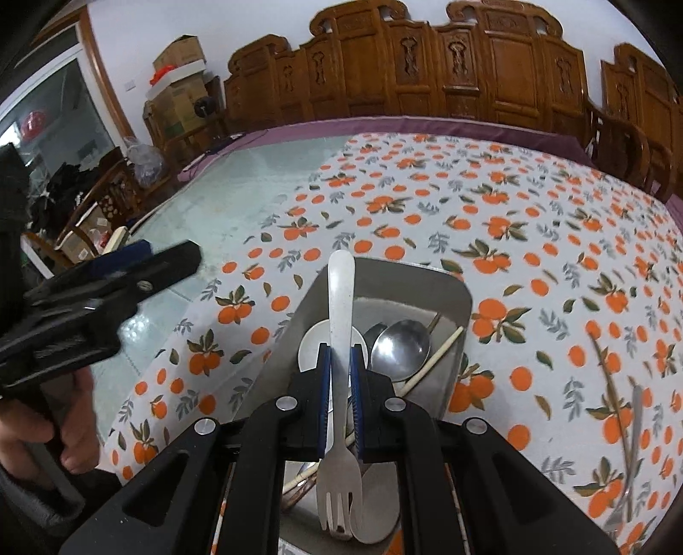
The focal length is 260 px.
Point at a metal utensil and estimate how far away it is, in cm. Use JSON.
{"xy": [399, 353], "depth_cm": 18.5}
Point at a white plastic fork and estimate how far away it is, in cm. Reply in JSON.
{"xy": [337, 471], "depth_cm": 10.9}
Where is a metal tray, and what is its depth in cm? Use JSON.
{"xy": [392, 291], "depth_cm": 22.9}
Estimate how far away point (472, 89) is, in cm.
76.2
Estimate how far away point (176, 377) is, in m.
0.242
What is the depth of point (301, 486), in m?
0.154
